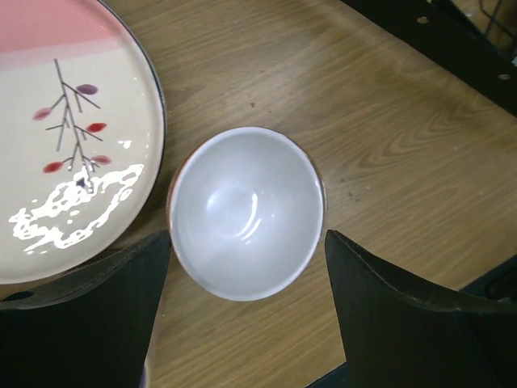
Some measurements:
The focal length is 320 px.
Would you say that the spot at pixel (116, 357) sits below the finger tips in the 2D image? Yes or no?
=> yes
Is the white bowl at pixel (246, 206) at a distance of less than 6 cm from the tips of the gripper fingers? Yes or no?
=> no
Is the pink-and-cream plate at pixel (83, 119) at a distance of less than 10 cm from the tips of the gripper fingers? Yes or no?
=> no
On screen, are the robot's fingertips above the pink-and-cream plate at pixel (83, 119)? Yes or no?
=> no
